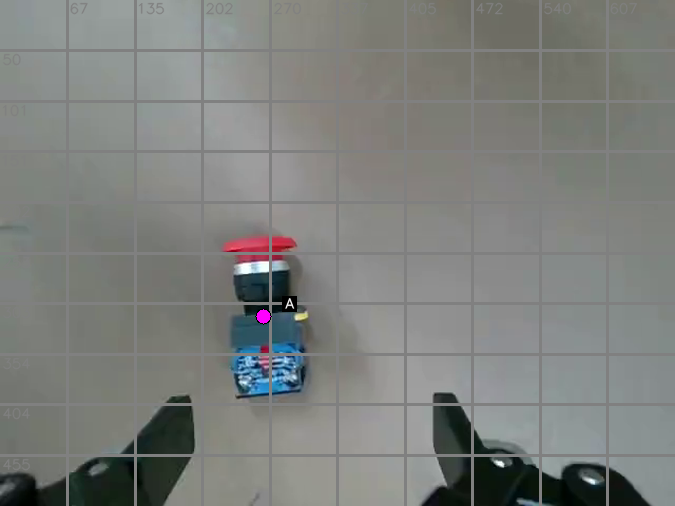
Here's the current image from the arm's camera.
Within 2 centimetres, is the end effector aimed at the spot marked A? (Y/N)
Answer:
N.
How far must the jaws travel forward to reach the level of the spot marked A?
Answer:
4.5 centimetres.
